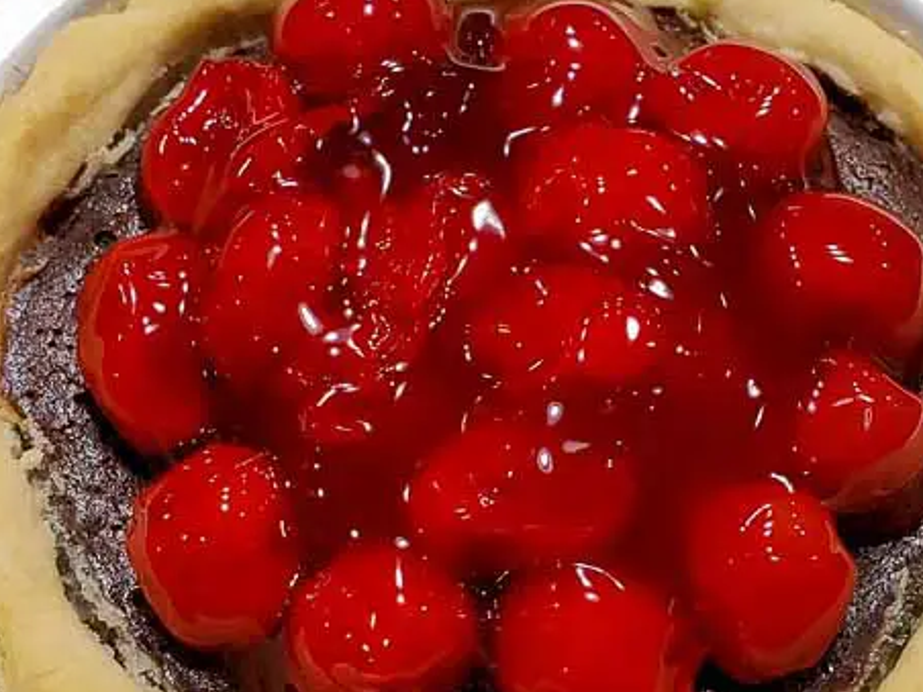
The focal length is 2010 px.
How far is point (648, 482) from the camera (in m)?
0.196
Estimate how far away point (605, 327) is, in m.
0.192
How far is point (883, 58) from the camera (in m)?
0.229
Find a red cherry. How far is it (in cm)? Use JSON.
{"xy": [519, 495], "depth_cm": 19.2}
